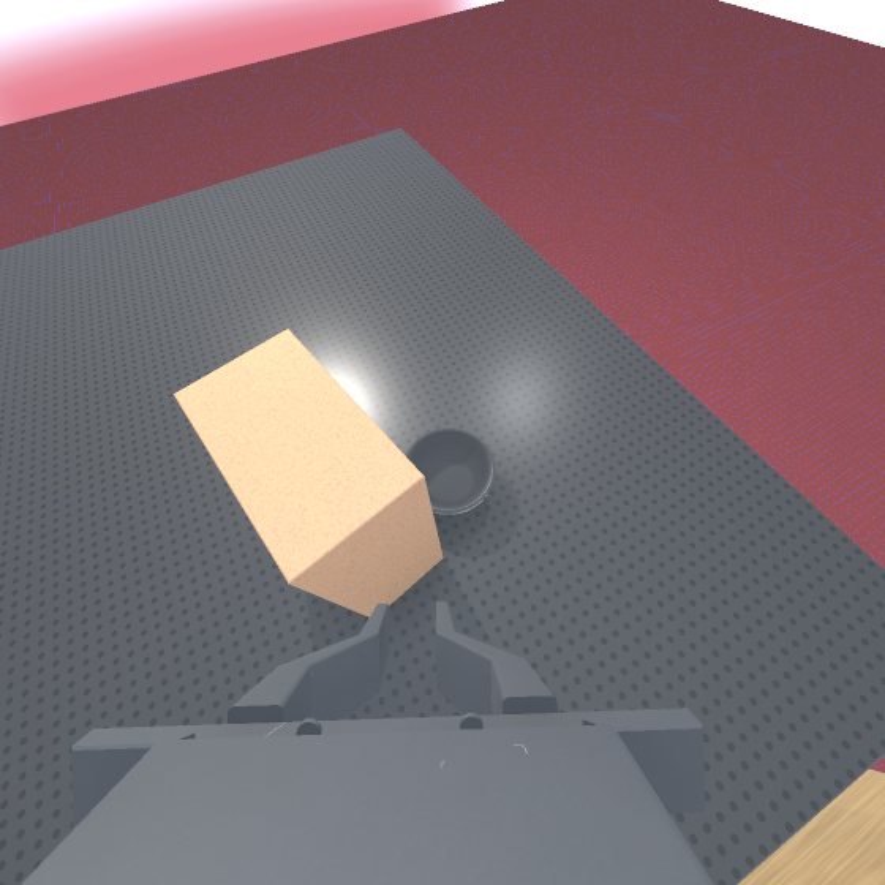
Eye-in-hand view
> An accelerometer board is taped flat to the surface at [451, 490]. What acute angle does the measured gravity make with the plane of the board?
90°
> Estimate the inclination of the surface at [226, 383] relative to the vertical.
90°
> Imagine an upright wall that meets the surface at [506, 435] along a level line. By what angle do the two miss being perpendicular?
0°
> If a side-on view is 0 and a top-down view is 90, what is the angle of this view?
60°
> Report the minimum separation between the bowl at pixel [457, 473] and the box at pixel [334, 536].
11 mm
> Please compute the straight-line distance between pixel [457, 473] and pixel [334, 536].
245 mm
